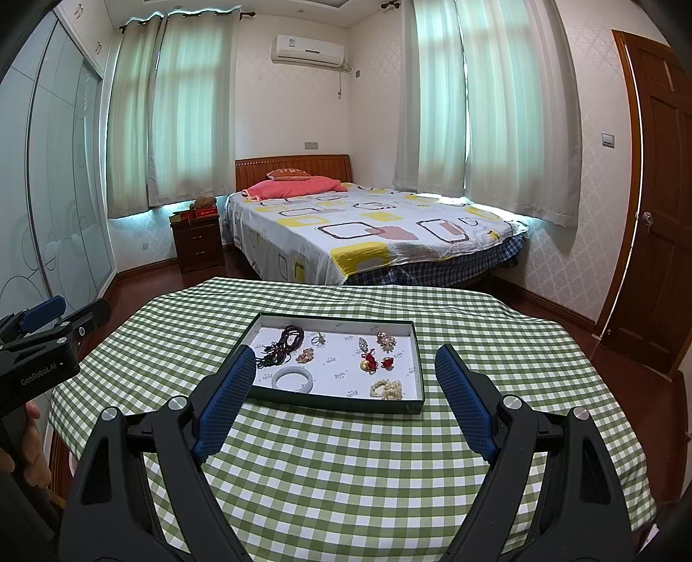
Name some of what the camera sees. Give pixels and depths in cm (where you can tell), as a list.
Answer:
- wooden door (658,195)
- pearl bracelet (386,389)
- shallow dark-rimmed tray (333,405): 35.9 cm
- gold brooch (305,356): 46.8 cm
- dark bead necklace (288,342)
- white bangle (293,379)

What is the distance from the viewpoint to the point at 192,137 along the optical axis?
6.408 ft

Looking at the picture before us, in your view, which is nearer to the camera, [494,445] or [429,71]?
[494,445]

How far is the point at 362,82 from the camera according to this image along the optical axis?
240.6 cm

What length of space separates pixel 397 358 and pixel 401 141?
218.6 cm

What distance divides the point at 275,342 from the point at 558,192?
167.2 cm

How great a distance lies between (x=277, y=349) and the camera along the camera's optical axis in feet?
1.615

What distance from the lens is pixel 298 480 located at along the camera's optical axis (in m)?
0.256

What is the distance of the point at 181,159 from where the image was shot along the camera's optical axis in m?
1.972

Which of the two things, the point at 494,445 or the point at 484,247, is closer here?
the point at 494,445

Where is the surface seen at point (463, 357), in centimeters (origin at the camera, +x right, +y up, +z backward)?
(22.5, -15.0, -46.2)

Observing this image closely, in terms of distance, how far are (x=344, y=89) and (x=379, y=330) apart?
3.170m

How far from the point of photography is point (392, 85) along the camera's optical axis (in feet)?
6.832

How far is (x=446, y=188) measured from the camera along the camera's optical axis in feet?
6.117

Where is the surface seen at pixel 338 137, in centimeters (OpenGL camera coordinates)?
(-9.5, 167.8, -284.6)

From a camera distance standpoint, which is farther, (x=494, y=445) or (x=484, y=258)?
(x=484, y=258)

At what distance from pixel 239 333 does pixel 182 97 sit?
100.14 inches

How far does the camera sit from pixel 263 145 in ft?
8.010
